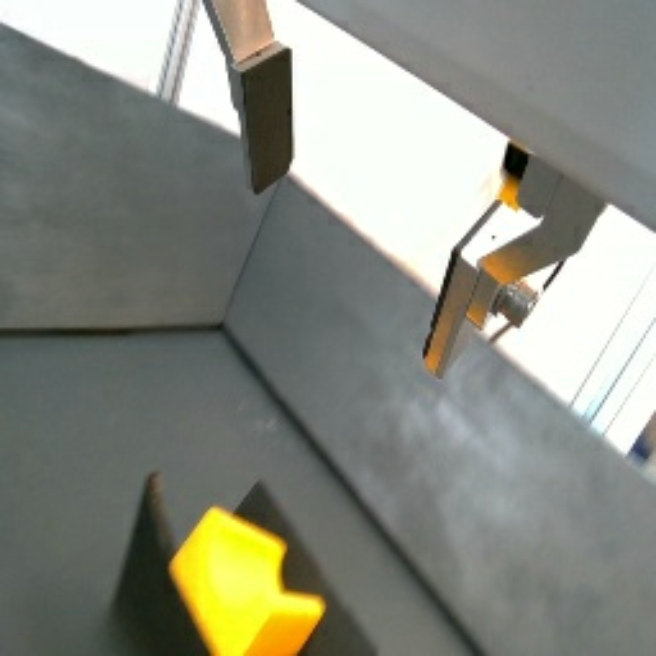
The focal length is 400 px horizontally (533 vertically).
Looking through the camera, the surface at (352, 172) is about 64 centimetres away.
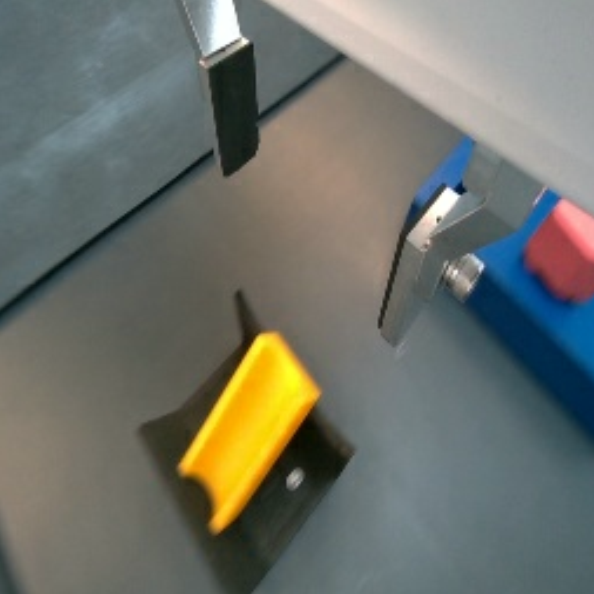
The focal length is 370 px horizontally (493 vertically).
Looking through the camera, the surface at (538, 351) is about 32 centimetres away.
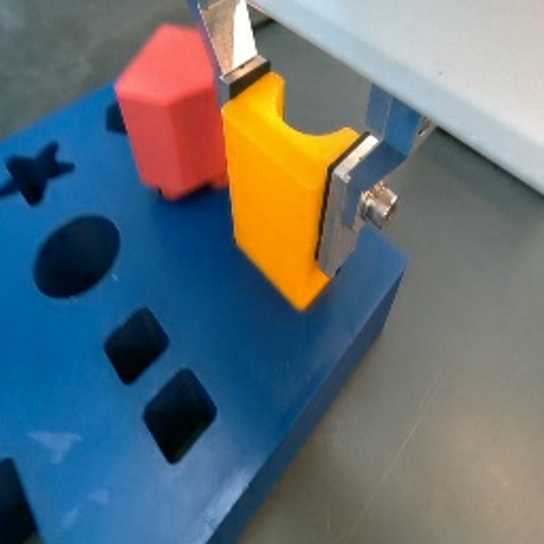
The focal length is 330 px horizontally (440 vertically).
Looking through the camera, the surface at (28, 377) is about 14 centimetres away.
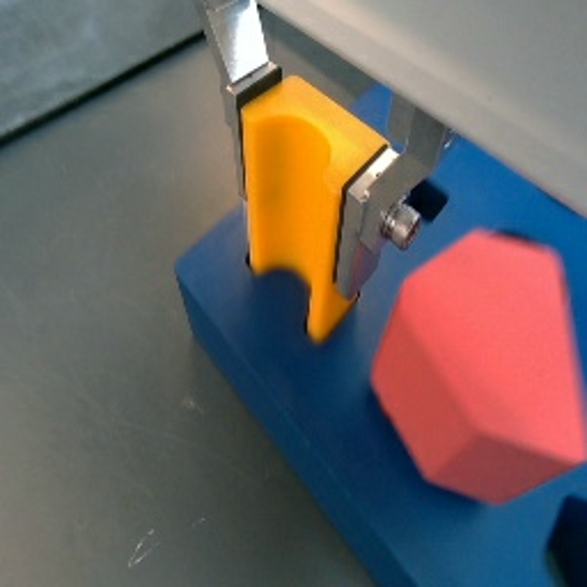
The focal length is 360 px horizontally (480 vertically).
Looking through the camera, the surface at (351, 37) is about 8 centimetres away.
